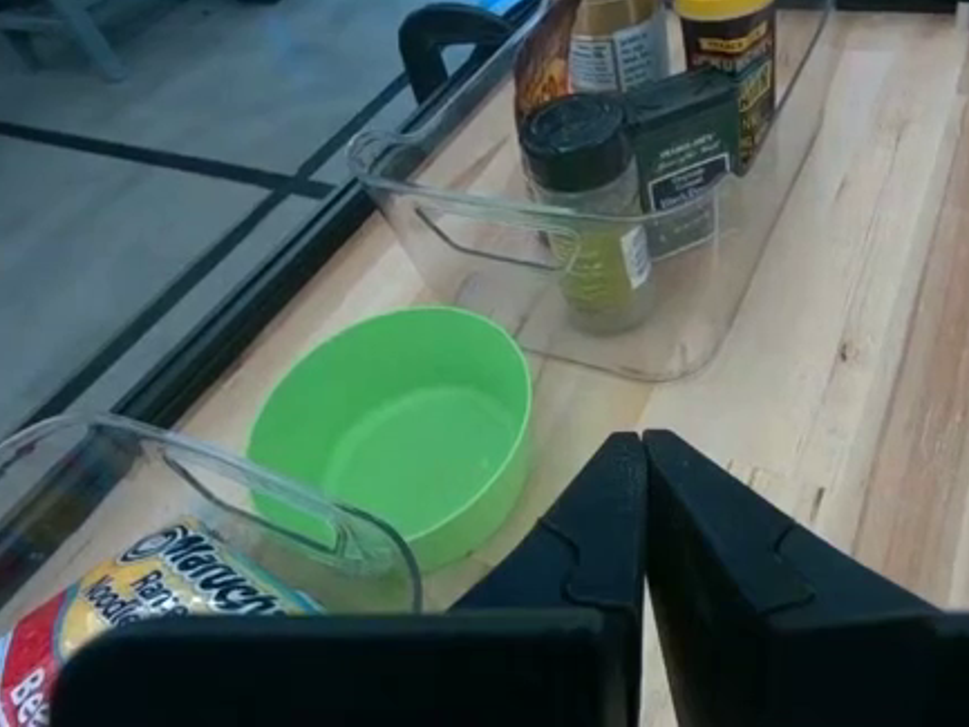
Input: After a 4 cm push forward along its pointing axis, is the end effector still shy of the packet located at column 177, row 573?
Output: yes
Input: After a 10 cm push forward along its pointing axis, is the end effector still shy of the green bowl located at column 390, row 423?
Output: yes
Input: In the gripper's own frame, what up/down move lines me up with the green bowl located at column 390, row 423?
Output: down 4.0 in
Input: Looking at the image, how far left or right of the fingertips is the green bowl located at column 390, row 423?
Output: left 4.0 in
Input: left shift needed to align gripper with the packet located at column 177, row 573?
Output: yes
